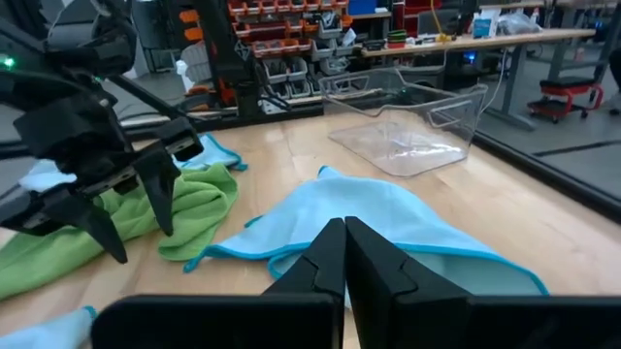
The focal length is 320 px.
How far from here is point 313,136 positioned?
0.620 m

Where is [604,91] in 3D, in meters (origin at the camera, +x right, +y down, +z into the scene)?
(2.835, -0.822, 3.014)

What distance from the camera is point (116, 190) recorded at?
0.324 m

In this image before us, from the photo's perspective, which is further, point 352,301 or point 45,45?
point 45,45

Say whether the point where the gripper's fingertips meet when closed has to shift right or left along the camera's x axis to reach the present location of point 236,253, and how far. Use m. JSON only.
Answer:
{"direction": "left", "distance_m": 0.086}

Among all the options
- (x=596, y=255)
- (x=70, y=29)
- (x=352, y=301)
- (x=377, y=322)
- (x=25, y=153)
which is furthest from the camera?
(x=25, y=153)

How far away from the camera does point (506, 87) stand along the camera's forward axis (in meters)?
3.034

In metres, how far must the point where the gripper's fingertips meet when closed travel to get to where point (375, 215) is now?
0.187

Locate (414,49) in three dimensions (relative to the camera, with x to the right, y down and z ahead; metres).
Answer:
(0.745, -0.919, 2.270)

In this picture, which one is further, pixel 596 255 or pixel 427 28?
pixel 427 28

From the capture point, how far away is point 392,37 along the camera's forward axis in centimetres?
235.4

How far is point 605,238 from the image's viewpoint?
0.305m

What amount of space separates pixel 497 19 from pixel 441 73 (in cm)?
100.5

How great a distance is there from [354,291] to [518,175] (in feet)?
1.421

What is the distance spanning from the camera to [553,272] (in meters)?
0.273

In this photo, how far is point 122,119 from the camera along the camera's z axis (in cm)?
80.4

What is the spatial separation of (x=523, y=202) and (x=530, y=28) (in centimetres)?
289.1

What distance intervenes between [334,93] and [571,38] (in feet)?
9.670

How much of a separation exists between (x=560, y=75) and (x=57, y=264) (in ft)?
13.077

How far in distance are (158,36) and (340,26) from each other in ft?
10.993

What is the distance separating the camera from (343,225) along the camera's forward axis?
0.321ft

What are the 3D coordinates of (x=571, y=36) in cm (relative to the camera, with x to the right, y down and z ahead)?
(197.7, -107.0, 237.5)

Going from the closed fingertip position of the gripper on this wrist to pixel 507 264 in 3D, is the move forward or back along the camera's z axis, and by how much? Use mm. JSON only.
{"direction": "forward", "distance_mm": 134}

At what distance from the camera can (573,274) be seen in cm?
26.9

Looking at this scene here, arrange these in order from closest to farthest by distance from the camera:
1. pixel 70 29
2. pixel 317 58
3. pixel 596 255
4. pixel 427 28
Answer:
1. pixel 596 255
2. pixel 70 29
3. pixel 317 58
4. pixel 427 28

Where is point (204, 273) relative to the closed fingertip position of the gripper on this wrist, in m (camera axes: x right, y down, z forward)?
(-0.116, 0.077, 0.197)
